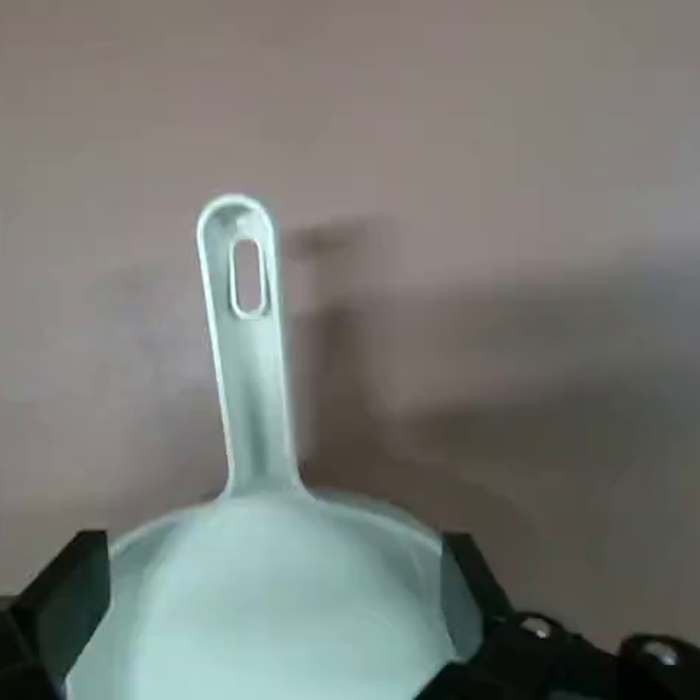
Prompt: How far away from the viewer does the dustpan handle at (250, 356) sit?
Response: around 24.5 centimeters

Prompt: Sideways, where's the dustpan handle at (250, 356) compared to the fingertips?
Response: left 1.9 centimeters

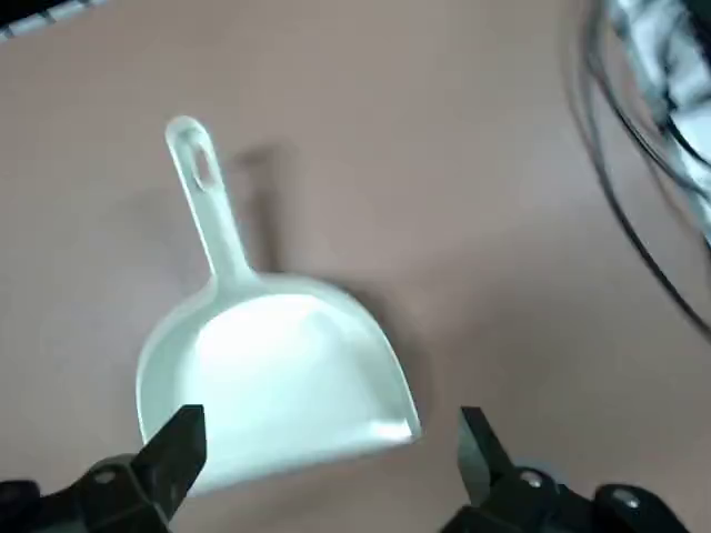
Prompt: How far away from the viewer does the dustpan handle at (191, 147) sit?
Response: around 33.3 centimeters

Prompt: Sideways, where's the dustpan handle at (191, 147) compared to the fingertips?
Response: left 12.4 centimeters

